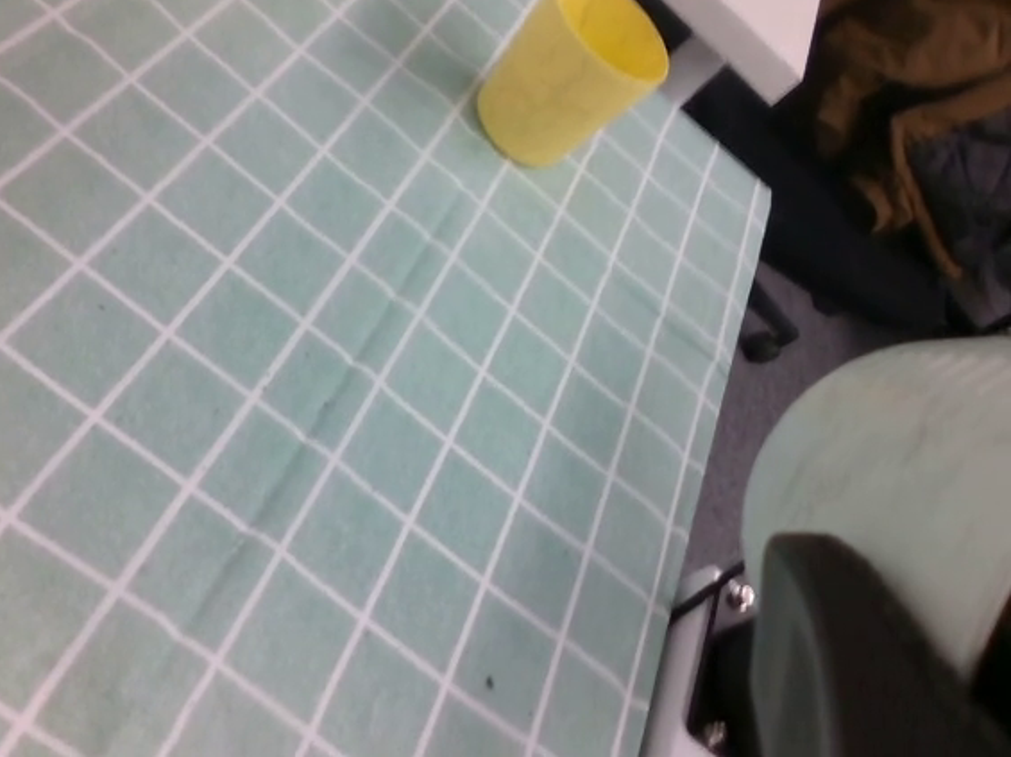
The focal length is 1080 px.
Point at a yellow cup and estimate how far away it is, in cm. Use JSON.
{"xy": [568, 61], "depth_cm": 53.3}
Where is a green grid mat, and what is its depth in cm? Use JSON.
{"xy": [188, 344], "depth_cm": 40.5}
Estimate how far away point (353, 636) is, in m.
0.383
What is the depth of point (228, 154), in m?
0.468
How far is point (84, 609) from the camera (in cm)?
33.2
